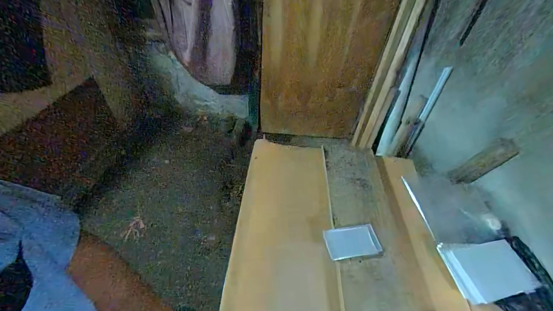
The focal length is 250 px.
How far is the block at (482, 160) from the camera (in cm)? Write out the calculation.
Edges: (452, 182), (514, 142)
True size ≈ 22.5 cm
Size in the image = √((514 − 452)² + (182 − 142)²) = 74 px
Distance = focal length × true size / size in the image = 250 × 22.5 / 74 = 76.0 cm
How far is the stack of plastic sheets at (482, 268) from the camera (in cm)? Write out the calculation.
Edges: (436, 246), (541, 285)
True size ≈ 25.9 cm
Size in the image = √((541 − 436)² + (285 − 246)²) = 112 px
Distance = focal length × true size / size in the image = 250 × 25.9 / 112 = 57.8 cm
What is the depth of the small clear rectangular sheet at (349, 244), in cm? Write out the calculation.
Edges: (325, 246), (377, 238)
True size ≈ 12.3 cm
Size in the image = √((377 − 325)² + (246 − 238)²) = 53 px
Distance = focal length × true size / size in the image = 250 × 12.3 / 53 = 58.0 cm
